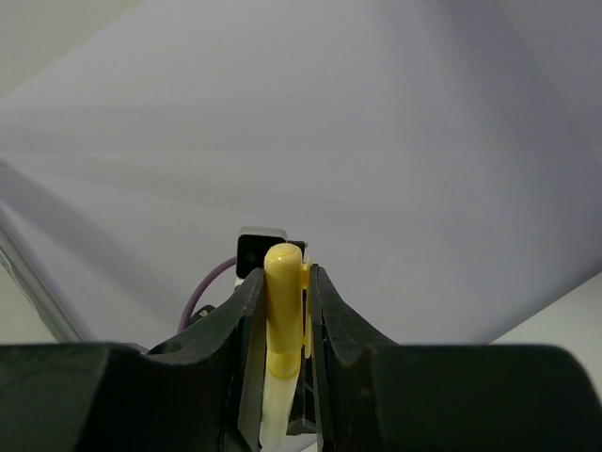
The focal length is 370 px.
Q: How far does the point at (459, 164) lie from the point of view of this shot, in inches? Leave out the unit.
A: 27
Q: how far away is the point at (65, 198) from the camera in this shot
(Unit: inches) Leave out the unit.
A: 27
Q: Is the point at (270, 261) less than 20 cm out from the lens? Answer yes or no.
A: yes
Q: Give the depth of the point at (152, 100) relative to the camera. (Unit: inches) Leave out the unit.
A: 27
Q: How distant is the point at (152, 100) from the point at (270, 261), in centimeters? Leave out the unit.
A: 65
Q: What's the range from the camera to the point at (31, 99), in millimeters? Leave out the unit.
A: 681
